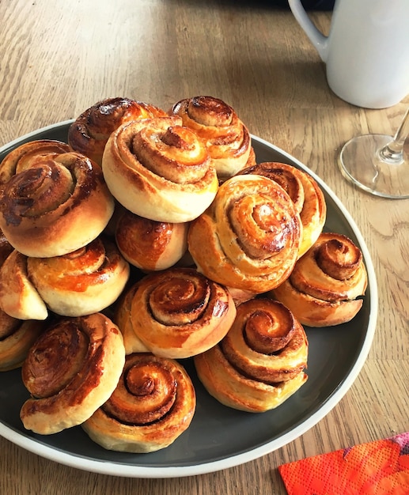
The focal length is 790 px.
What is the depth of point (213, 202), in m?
0.592
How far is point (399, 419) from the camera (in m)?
0.656
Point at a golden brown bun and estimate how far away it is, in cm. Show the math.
Pixel: (177, 313)
Endpoints: (122, 315), (235, 310)
Size in the image = sqrt((235 - 122)^2 + (315 - 310)^2) = 113 px
Actual size: about 8.2 cm
Distance from the camera = focal length * actual size / size in the image = 790 * 8.2 / 113 = 57.3 cm
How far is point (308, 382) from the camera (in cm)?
60.8
